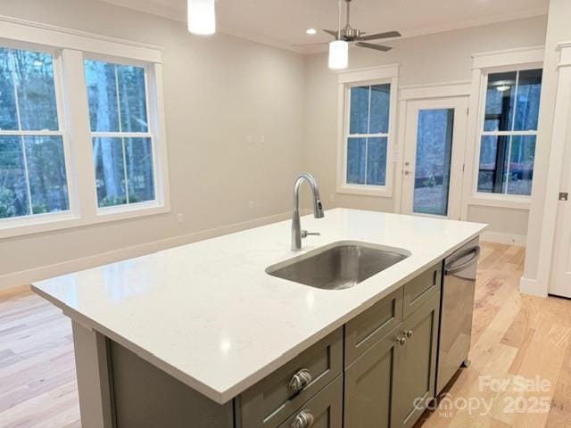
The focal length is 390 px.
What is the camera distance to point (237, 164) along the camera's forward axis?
5.86m

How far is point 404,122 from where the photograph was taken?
19.4ft

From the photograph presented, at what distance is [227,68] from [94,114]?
6.66 feet

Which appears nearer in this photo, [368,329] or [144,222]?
[368,329]

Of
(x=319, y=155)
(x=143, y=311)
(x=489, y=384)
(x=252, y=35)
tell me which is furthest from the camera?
(x=319, y=155)

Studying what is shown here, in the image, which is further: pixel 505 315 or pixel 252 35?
pixel 252 35

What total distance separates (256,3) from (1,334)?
160 inches

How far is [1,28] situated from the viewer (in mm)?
3473

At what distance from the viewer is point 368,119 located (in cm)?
639

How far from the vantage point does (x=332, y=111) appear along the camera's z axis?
6.64 m

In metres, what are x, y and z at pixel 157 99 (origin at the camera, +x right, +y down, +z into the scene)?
(-1.56, -1.39, 4.72)

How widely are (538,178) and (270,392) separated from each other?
3.48 m

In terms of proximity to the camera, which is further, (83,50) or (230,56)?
(230,56)

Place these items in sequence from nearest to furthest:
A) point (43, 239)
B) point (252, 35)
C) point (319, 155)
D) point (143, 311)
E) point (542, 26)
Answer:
1. point (143, 311)
2. point (43, 239)
3. point (542, 26)
4. point (252, 35)
5. point (319, 155)

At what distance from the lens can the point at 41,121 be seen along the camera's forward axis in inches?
154

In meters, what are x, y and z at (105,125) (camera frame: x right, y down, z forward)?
(-2.03, -1.00, 4.39)

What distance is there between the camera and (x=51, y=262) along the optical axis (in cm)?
399

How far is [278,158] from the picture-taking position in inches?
259

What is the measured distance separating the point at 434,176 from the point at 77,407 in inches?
207

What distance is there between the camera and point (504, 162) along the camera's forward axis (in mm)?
5234

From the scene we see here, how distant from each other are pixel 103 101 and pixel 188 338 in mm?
4109

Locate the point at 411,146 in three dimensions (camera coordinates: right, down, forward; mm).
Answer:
(1922, -1025, 5918)

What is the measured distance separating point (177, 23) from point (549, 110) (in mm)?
4155
